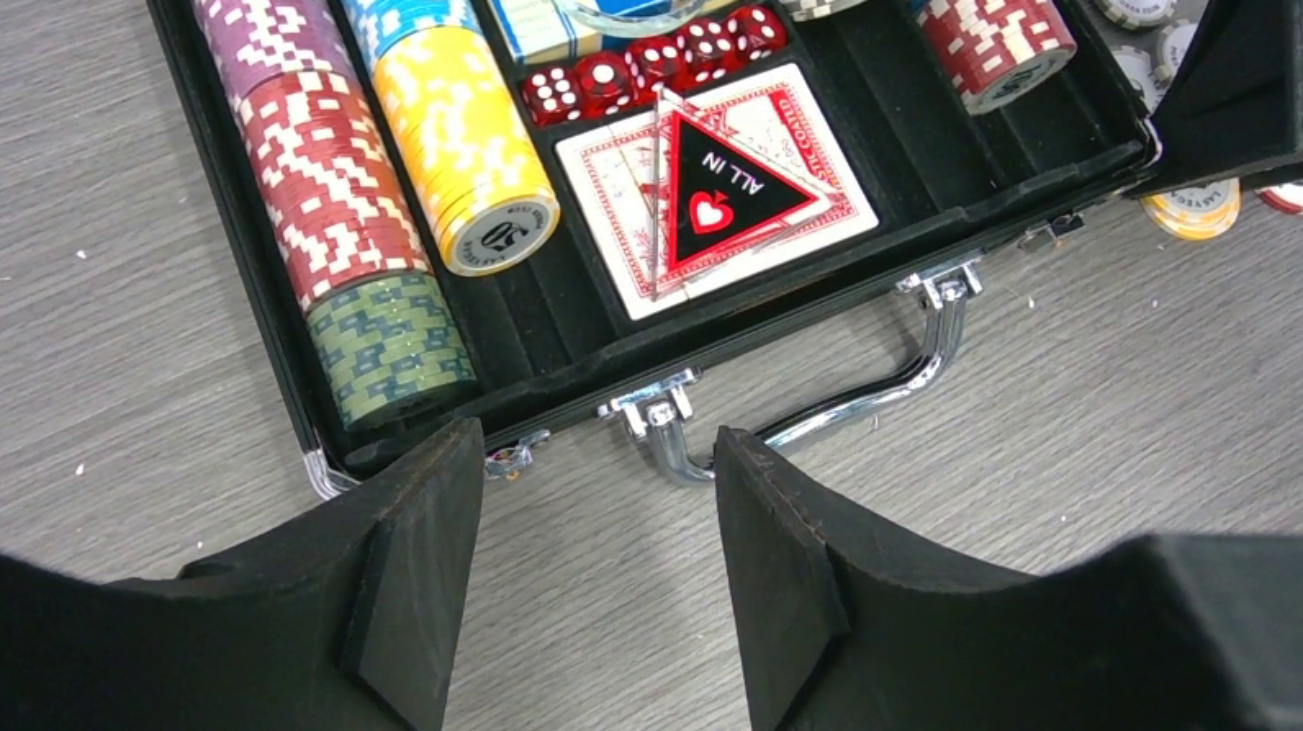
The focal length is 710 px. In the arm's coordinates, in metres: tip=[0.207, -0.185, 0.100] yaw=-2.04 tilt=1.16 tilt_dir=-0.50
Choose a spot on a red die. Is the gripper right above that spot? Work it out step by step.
Red die: at (554, 94)
Going straight down, the gripper lands at: (575, 486)
Gap right in the picture ≈ -0.011 m
Gap up in the picture ≈ 0.123 m
Picture right, in the arm's axes = (cos(yaw), sin(yaw)) = (cos(-2.04), sin(-2.04)) = (-0.452, -0.892)
Picture up, in the arm's axes = (-sin(yaw), cos(yaw)) = (0.892, -0.452)
Move = gap right × picture right + gap up × picture up = -0.011 × (-0.452, -0.892) + 0.123 × (0.892, -0.452) = (0.115, -0.046) m
Goal = tip + move = (0.207, -0.185) + (0.115, -0.046) = (0.322, -0.231) m
Length of the move = √(0.115² + (-0.046)²) = 0.124 m
Lined up (within 0.02 m)? 0.124 ≥ 0.02, so no
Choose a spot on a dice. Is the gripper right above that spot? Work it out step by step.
Dice: at (601, 76)
Going straight down, the gripper lands at: (575, 486)
Gap right in the picture ≈ 0.005 m
Gap up in the picture ≈ 0.132 m
Picture right, in the arm's axes = (cos(yaw), sin(yaw)) = (cos(-2.04), sin(-2.04)) = (-0.452, -0.892)
Picture up, in the arm's axes = (-sin(yaw), cos(yaw)) = (0.892, -0.452)
Move = gap right × picture right + gap up × picture up = 0.005 × (-0.452, -0.892) + 0.132 × (0.892, -0.452) = (0.115, -0.064) m
Goal = tip + move = (0.207, -0.185) + (0.115, -0.064) = (0.322, -0.249) m
Length of the move = √(0.115² + (-0.064)²) = 0.132 m
Lined up (within 0.02 m)? 0.132 ≥ 0.02, so no
